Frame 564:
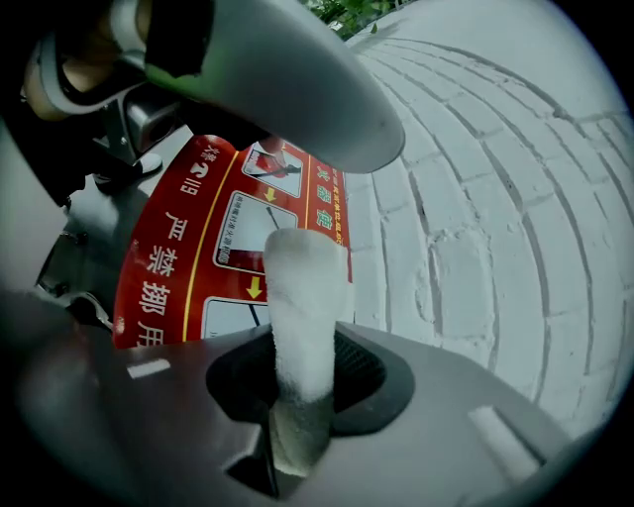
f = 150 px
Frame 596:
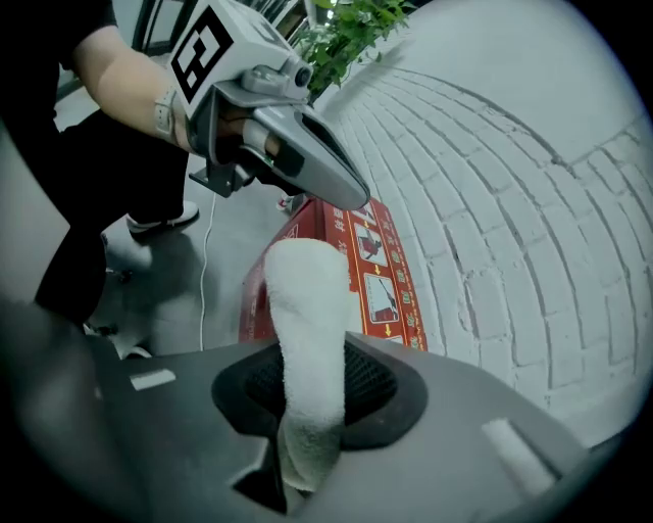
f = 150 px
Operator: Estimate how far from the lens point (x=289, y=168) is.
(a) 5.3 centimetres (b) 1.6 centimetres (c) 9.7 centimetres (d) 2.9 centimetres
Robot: c
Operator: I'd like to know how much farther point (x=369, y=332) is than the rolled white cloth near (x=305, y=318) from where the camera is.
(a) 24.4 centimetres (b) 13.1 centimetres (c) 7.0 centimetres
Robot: c
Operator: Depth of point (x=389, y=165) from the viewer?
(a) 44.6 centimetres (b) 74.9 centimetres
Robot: a
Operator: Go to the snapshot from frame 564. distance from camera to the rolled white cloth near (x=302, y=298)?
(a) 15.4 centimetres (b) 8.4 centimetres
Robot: b
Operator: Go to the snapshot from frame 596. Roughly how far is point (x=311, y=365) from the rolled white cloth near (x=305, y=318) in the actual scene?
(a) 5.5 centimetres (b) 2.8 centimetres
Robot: b
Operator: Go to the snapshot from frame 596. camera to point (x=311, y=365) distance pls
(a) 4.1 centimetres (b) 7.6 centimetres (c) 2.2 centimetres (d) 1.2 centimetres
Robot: b
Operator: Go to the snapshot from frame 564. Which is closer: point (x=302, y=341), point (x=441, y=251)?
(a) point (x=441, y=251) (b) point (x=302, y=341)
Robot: b
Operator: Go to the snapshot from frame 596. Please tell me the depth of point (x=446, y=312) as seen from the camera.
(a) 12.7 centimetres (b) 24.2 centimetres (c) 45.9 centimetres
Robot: b
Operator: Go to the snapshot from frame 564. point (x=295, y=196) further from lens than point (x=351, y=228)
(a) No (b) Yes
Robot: a
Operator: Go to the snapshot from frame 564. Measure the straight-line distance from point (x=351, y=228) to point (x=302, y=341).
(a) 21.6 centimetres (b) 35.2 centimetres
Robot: a
